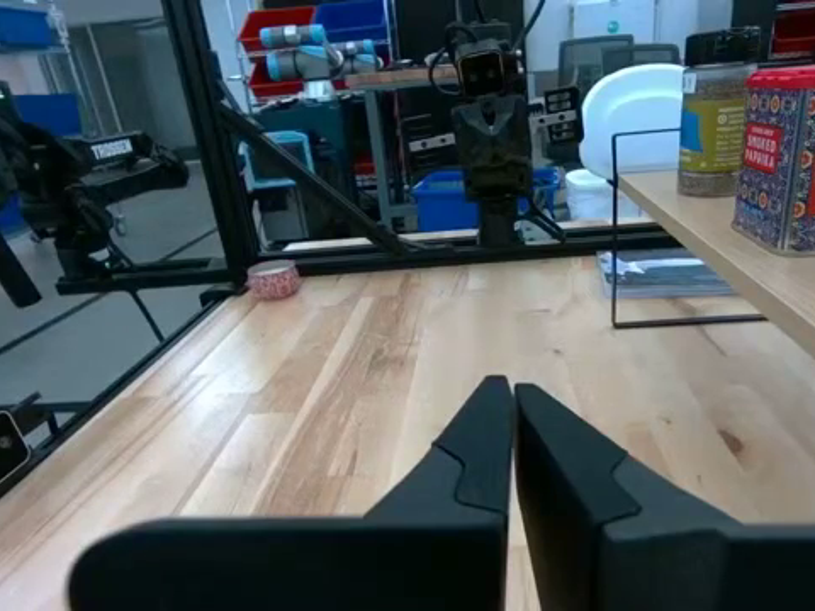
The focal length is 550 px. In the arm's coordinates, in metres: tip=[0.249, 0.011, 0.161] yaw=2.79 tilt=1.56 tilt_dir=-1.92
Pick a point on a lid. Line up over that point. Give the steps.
Lid: at (727, 44)
Where the gripper would land: below the image
Offset right in the image ≈ 0.161 m
Offset up in the image ≈ 0.286 m
Image right, in the arm's axes = (cos(yaw), sin(yaw)) = (cos(2.79), sin(2.79)) = (-0.939, 0.344)
Image up, in the arm's axes = (-sin(yaw), cos(yaw)) = (-0.344, -0.939)
Move = offset right × image right + offset up × image up = 0.161 × (-0.939, 0.344) + 0.286 × (-0.344, -0.939) = (-0.250, -0.213) m
New position = tip + move = (0.249, 0.011) + (-0.250, -0.213) = (-0.001, -0.202) m
Distance to move = √((-0.250)² + (-0.213)²) = 0.328 m
Lined up already (within 0.02 m)? 0.328 ≥ 0.02, so no
